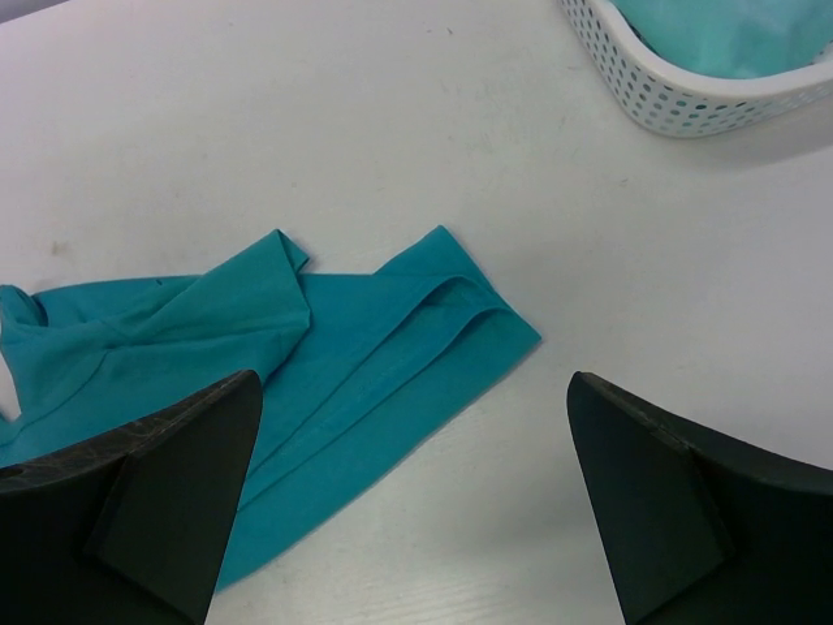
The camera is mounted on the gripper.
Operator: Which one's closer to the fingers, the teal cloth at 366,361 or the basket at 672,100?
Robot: the teal cloth
